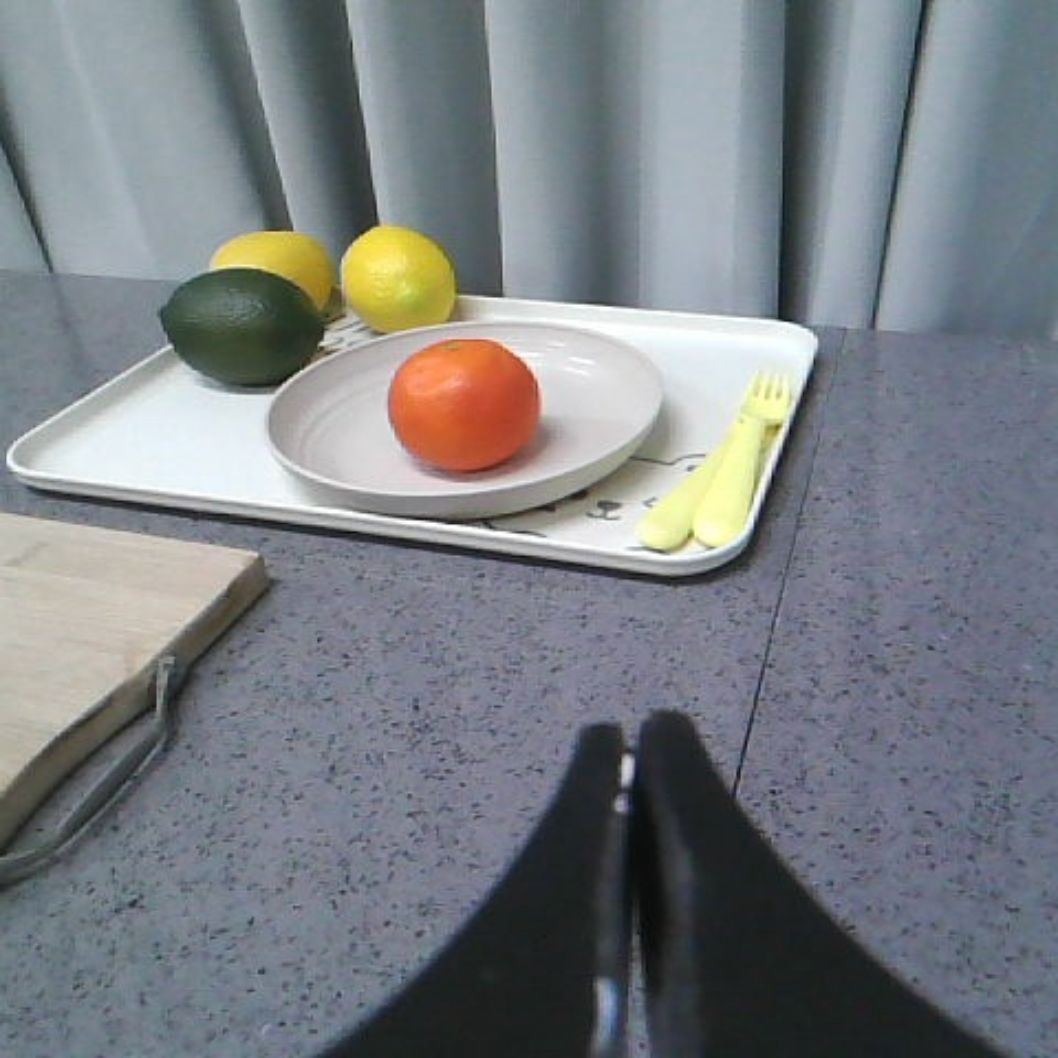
Which side of the photo is the fork at [719, 516] not on, left or right?
Answer:
left
If this photo were mirrored by mistake, on which side of the orange at [466, 397] would the fork at [719, 516] appear, left or right?
Answer:
left
